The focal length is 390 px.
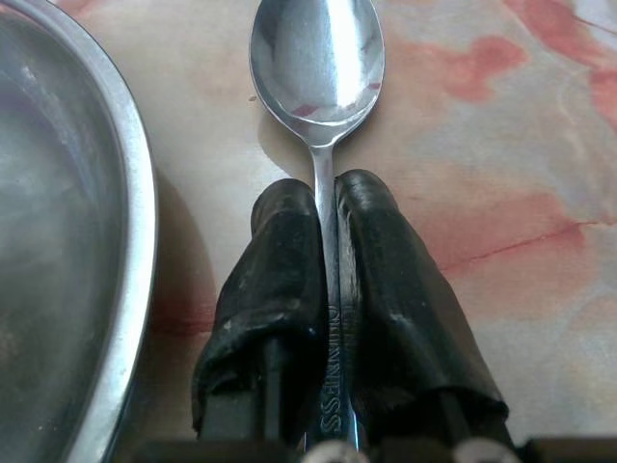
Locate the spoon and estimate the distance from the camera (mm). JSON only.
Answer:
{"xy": [318, 58], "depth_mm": 119}

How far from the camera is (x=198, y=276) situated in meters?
0.094

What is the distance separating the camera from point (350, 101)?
0.393ft

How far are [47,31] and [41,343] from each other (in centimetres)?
7.2

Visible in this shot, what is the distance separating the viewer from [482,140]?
119 millimetres

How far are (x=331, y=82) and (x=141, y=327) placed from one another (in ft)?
0.296

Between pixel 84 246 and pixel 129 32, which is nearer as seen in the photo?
pixel 84 246

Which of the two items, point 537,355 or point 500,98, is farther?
point 500,98

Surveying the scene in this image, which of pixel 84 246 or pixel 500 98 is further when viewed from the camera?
pixel 500 98

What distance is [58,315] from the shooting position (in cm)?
8.6

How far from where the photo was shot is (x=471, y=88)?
0.129 meters

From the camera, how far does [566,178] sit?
11.3 cm

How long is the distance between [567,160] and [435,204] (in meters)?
0.046

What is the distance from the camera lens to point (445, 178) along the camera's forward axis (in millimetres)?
112

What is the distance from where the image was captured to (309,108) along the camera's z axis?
11.9 centimetres

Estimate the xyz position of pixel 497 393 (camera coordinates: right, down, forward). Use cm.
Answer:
(3.2, 2.7, 6.4)

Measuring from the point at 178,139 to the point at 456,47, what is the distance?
0.102m

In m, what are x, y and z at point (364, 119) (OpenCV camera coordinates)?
(0.017, -0.033, 0.118)
